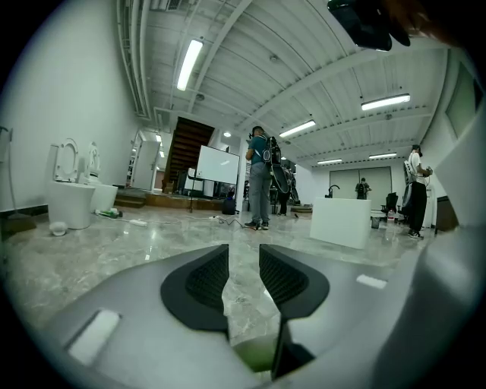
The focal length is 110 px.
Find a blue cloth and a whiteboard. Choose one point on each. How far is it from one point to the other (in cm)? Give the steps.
Blue cloth: pixel (257, 143), depth ~ 165.7 cm
Whiteboard: pixel (216, 165), depth ~ 290.1 cm
Gap in the image plane ~ 92.8 cm
Depth gap = 290.1 - 165.7 = 124.4 cm
Straight-line distance = sqrt(gap in the image plane**2 + depth gap**2) = sqrt(92.8**2 + 124.4**2) = 155.2 cm
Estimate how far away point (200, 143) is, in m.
3.879
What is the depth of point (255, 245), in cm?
105.4
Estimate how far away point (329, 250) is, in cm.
95.4
